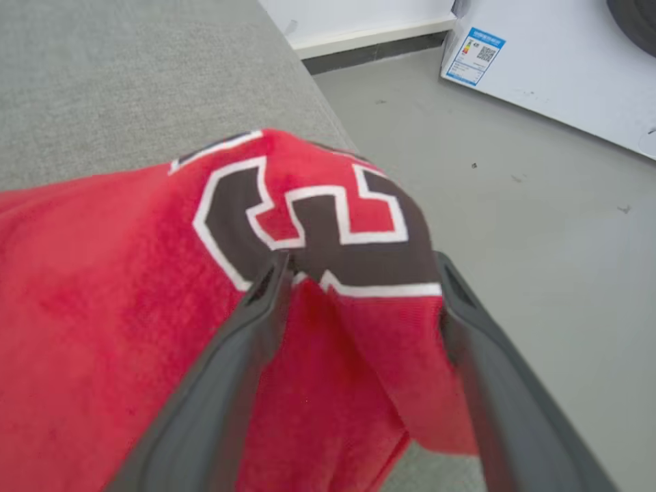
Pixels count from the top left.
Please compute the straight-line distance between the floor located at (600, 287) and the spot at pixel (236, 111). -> 70.7cm.
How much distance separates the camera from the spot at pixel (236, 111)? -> 17.2cm.
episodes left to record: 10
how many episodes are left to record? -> There are 10 episodes left to record.
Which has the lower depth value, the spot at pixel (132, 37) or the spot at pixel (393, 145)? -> The spot at pixel (132, 37).
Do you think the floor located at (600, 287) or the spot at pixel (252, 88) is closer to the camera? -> The spot at pixel (252, 88).
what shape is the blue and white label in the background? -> Rectangular
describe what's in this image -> A two-fingered gripper is holding red fabric with dark, white-outlined lettering over a grey surface, with a grey floor and a white appliance-like object behind.
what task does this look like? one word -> Folding
